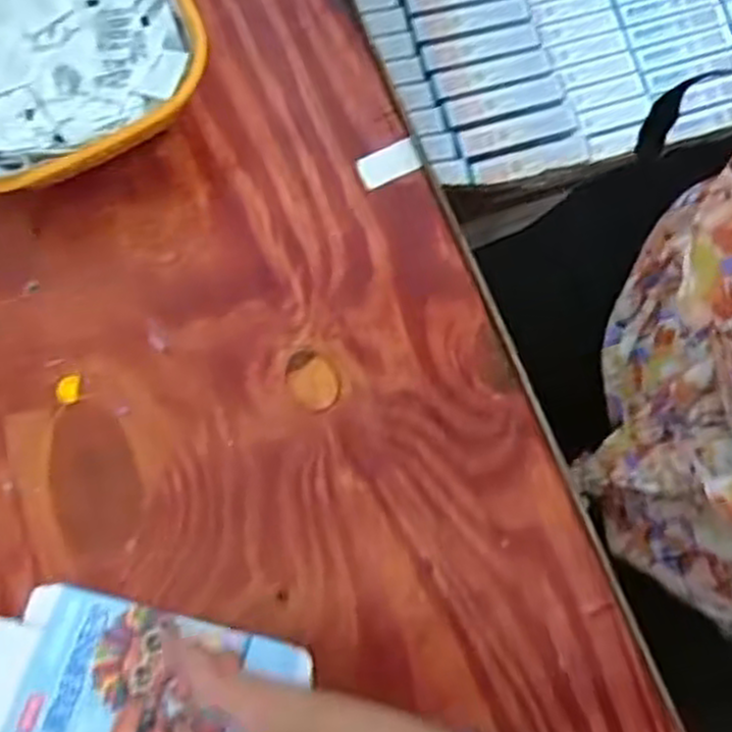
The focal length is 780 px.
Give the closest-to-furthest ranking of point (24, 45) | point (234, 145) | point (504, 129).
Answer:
point (24, 45), point (234, 145), point (504, 129)

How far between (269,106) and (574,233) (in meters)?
0.246

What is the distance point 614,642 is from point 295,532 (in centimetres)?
15.8

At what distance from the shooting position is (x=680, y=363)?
40.7cm

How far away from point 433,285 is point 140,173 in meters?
0.162

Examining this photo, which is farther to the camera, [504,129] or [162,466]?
[504,129]

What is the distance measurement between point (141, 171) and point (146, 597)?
20.9cm

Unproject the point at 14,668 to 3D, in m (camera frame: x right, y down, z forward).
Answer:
(-0.156, 0.132, 0.358)

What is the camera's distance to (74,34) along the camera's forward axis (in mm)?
350

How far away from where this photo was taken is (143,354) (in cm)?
38.3

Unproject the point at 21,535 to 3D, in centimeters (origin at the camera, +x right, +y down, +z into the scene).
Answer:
(-16.3, 7.8, 37.5)

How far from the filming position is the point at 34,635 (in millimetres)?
364

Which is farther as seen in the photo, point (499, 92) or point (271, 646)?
point (499, 92)

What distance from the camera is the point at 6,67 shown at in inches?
13.85

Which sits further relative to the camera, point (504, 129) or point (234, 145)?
point (504, 129)

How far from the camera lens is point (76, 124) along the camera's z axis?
34.7 centimetres

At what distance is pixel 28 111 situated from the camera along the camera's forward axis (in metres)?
0.349

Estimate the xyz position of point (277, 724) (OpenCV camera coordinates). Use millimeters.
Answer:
(-34, 133, 306)

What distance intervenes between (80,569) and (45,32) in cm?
25.2

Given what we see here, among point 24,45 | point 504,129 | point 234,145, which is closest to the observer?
point 24,45

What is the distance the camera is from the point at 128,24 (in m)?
0.349

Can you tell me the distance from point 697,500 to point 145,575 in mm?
272

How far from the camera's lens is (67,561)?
0.374 metres
